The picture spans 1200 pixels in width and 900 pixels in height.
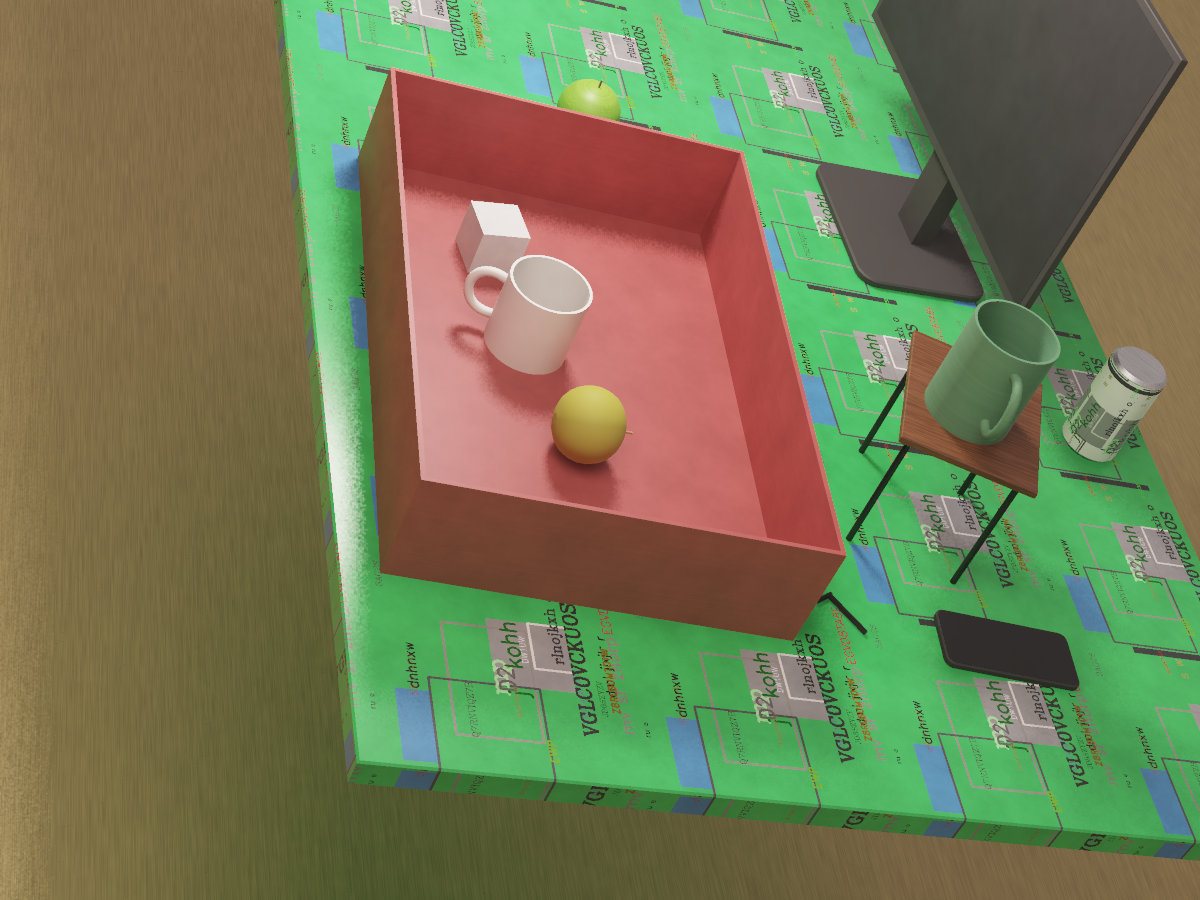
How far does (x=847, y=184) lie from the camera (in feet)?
8.760

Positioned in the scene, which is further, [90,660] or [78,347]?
[78,347]

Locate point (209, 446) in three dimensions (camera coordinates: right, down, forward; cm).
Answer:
(-52.7, -0.5, 300.6)

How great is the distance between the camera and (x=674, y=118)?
8.714 ft

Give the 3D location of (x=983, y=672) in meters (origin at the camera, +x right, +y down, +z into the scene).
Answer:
(0.368, 0.213, 2.139)

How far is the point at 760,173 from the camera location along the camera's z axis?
2.637m

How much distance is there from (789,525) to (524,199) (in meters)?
0.527

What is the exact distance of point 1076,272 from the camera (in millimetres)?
4134

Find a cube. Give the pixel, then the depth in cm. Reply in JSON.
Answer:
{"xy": [492, 236], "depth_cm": 226.8}

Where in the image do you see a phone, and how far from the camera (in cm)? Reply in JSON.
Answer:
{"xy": [1005, 650], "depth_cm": 216.6}

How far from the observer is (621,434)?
83.24 inches

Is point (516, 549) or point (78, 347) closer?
point (516, 549)

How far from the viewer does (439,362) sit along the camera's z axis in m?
2.178

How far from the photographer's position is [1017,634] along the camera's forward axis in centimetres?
219.0

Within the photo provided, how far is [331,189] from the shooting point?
2.318 meters

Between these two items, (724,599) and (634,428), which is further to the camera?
(634,428)

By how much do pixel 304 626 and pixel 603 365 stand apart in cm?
75.3

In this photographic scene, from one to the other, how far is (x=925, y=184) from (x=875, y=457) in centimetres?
43.8

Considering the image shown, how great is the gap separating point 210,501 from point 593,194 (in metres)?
0.788
